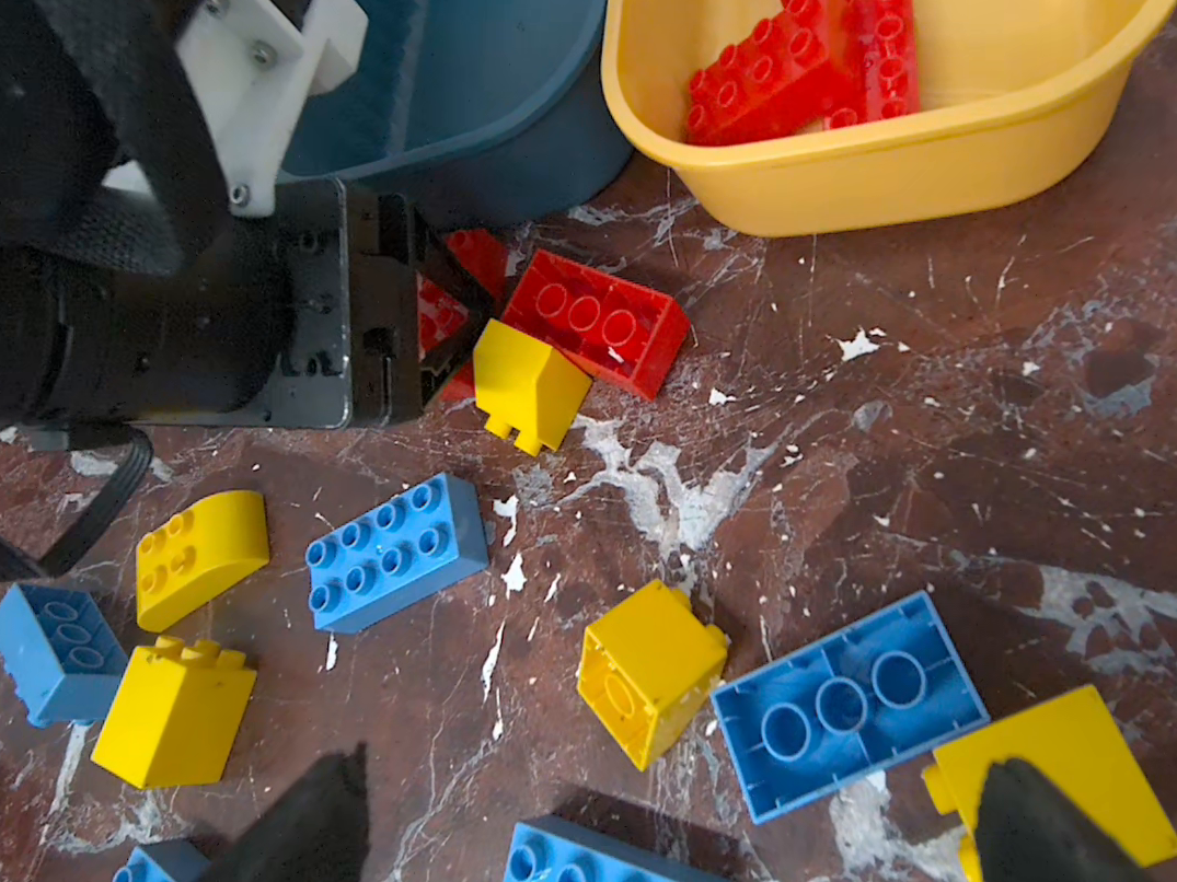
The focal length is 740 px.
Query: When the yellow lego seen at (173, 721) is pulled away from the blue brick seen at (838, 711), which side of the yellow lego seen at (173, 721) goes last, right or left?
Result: Right.
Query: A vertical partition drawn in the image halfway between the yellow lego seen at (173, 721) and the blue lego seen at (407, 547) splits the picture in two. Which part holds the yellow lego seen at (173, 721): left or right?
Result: Left.
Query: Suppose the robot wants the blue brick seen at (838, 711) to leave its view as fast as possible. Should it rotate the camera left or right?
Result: Left.
